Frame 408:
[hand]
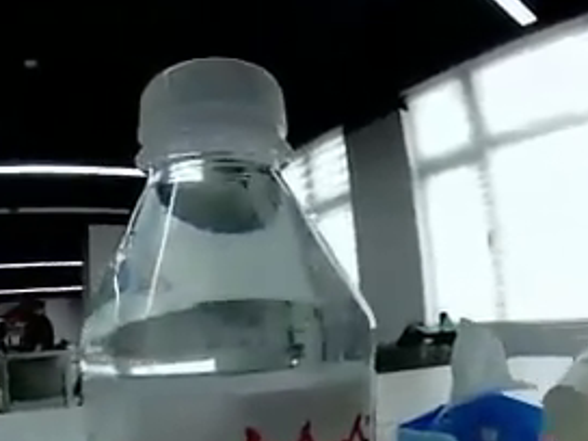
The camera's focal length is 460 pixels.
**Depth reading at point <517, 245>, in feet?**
Looks like 8.2 feet.

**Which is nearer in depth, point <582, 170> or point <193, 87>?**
Point <193, 87> is closer to the camera.

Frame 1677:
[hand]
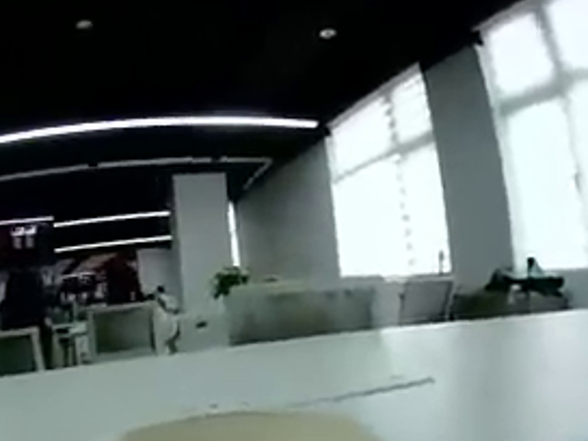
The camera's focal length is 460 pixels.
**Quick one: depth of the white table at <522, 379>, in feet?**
Close to 1.6 feet.

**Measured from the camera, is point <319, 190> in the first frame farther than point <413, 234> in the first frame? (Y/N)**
Y

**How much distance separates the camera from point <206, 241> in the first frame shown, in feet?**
0.3 feet.

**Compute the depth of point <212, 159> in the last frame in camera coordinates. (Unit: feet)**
Depth: 17.9 feet.

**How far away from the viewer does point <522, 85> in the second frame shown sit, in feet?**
That's 9.0 feet.

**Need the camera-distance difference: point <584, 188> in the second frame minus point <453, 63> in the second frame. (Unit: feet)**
Something like -3.1 feet.

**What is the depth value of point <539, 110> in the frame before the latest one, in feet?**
8.2 feet.

